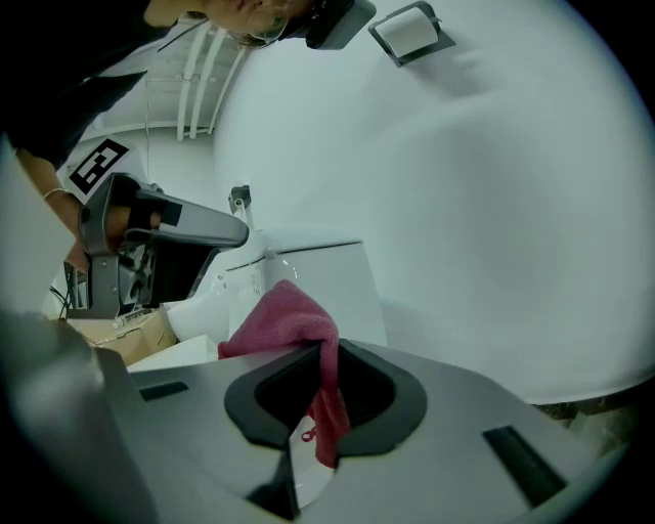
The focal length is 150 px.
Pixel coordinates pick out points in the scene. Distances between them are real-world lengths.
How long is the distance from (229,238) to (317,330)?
105 mm

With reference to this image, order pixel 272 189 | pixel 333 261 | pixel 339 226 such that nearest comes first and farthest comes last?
pixel 333 261, pixel 339 226, pixel 272 189

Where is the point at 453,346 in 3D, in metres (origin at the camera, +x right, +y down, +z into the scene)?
(0.303, 0.201, 0.291)

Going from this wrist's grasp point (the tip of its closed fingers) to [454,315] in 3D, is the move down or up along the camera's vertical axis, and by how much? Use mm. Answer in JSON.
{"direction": "down", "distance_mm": 64}

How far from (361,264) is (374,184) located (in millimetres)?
236

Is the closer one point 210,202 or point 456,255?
point 456,255

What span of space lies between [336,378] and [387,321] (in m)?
0.375

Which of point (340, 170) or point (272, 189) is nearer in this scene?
point (340, 170)

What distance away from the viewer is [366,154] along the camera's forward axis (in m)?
0.342

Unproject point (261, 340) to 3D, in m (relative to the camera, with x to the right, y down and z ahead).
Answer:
(-0.046, 0.051, 0.093)

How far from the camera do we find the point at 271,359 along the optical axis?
73 mm

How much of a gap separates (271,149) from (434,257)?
80.3cm

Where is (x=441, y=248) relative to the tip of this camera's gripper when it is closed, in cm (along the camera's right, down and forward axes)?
(24.3, -8.6, 17.8)

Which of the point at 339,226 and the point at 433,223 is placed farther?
the point at 339,226

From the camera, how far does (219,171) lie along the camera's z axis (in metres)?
1.410

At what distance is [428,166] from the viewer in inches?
10.20

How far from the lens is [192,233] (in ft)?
0.315

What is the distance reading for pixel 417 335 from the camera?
1.178ft

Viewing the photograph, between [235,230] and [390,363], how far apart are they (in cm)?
15.1

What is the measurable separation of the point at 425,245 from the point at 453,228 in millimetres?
70

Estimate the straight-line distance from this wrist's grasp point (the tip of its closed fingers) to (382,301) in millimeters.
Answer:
349

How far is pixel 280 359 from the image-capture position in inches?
2.87

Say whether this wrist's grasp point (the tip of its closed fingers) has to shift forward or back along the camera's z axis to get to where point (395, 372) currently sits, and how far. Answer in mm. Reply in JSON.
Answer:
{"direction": "back", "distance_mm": 47}

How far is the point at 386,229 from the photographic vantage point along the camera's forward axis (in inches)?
14.29

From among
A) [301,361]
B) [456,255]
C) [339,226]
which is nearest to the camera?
[301,361]

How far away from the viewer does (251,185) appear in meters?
0.849

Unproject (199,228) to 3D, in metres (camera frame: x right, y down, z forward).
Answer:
(-0.103, -0.028, 0.099)
